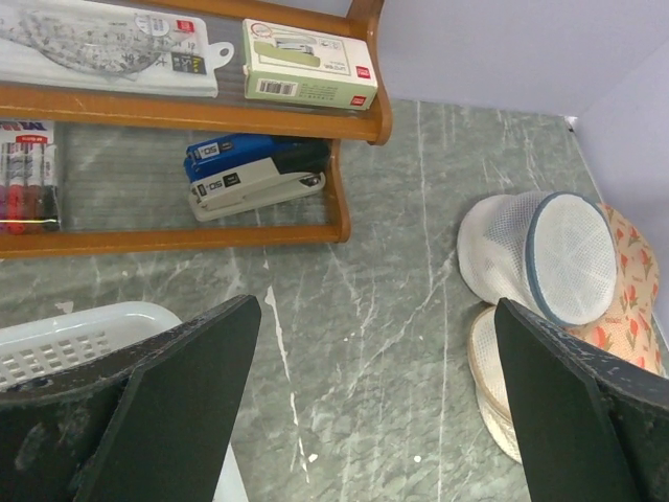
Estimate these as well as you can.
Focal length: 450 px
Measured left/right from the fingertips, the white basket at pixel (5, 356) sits 0.247 metres left.
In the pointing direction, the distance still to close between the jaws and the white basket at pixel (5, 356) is 0.049 metres.
